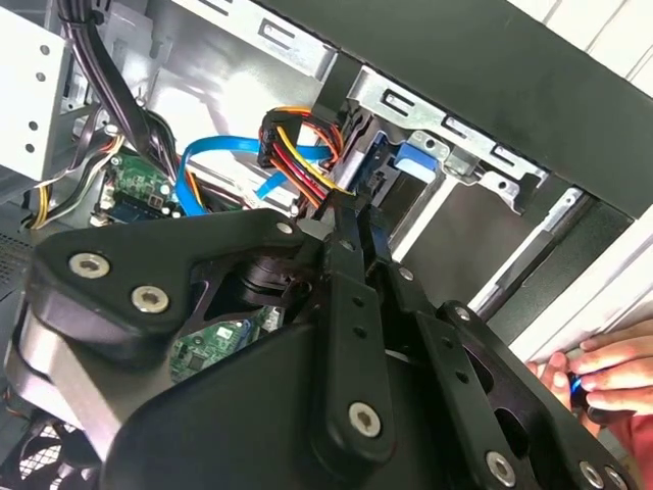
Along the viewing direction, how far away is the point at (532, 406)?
~9.7 centimeters

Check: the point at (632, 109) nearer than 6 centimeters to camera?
No

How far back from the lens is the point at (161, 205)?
~32.7 centimeters

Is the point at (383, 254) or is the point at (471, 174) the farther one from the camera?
The point at (471, 174)

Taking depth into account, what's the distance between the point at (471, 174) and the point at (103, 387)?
~15.2 centimeters

